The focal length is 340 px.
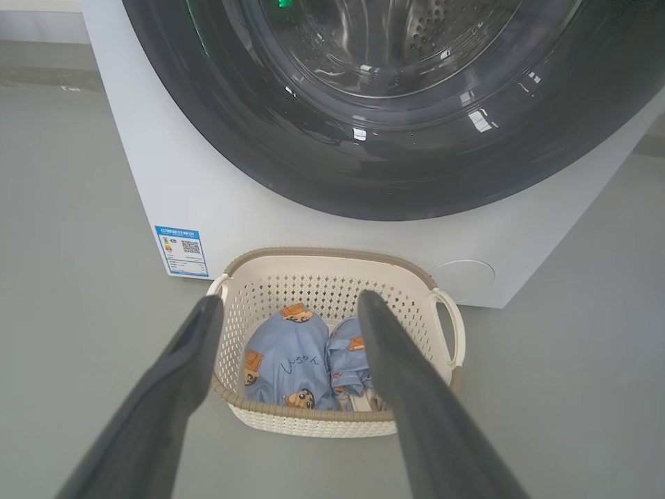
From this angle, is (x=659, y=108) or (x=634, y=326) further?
(x=634, y=326)

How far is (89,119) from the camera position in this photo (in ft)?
2.985

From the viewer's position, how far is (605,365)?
0.586 m

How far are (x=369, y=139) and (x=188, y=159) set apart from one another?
21.5 centimetres

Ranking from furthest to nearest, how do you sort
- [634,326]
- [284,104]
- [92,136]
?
[92,136]
[634,326]
[284,104]

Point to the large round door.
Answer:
(411, 187)

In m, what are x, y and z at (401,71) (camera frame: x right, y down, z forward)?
(0.073, -0.189, 0.371)

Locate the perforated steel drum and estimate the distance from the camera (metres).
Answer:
[384,34], 0.349 metres

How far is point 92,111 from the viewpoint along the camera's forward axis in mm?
936

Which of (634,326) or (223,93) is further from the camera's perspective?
(634,326)

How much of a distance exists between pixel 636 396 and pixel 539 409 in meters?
0.169

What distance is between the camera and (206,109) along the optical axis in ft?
1.054

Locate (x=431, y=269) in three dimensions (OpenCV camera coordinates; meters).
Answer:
(0.149, 0.032, 0.545)

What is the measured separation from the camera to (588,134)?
13.11 inches

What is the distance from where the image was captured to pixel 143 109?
1.166 ft

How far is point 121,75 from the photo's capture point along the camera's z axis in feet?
1.079

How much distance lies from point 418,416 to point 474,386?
1.711 ft

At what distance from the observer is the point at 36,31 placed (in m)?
0.967

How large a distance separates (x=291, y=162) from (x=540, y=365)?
0.500 meters
